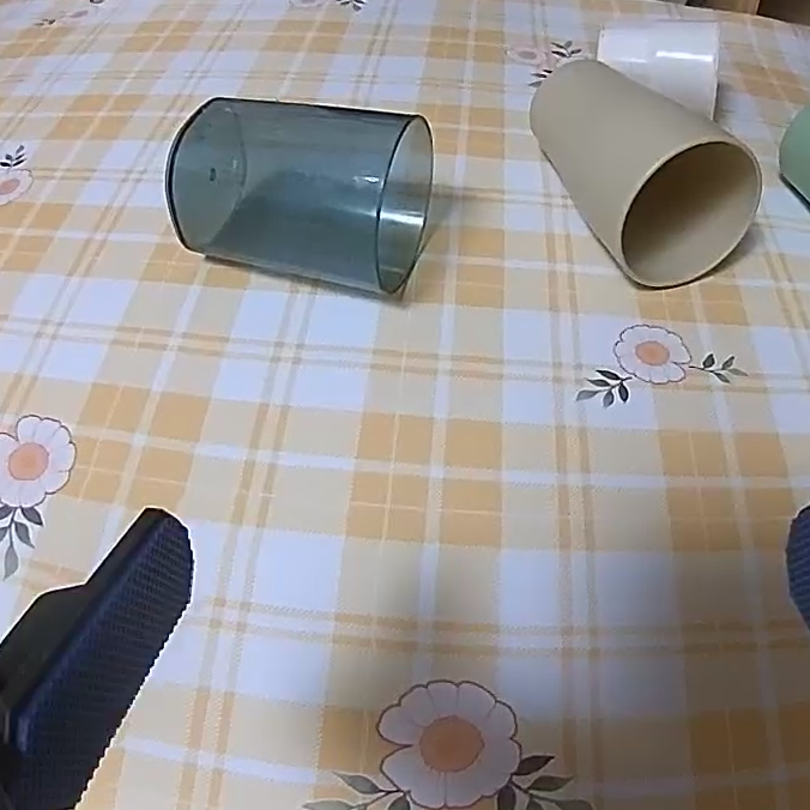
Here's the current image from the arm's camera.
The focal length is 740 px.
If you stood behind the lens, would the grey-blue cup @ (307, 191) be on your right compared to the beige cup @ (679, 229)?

no

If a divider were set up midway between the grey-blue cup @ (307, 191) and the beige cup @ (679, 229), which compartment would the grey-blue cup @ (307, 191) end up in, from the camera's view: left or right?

left

